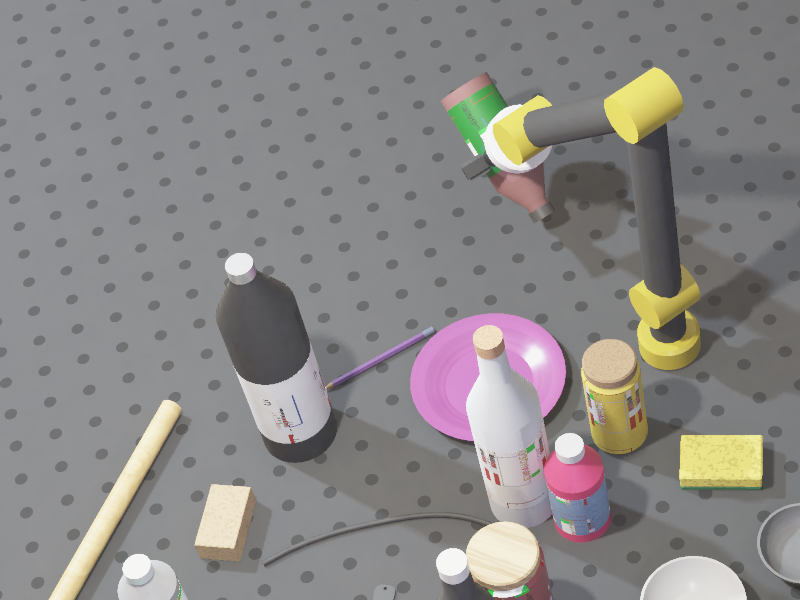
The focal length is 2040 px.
Operator: What is the distance between the camera and the box at pixel [225, 522]?
Robot: Approx. 7.4 ft
Operator: Please report the distance between the lens and point [659, 569].
Robot: Approx. 7.0 ft
Operator: depth from camera for the bottle at pixel [275, 363]
Robot: Approx. 7.2 ft
Operator: What's the distance to point [735, 81] from the camera position?
Robot: Approx. 8.5 ft
Operator: How do point [7, 438] and point [494, 574] compare, which is closer to the camera?
Robot: Point [494, 574]
Operator: How much farther than point [573, 464] is point [790, 87] from the camera?
Robot: Approx. 1.4 ft
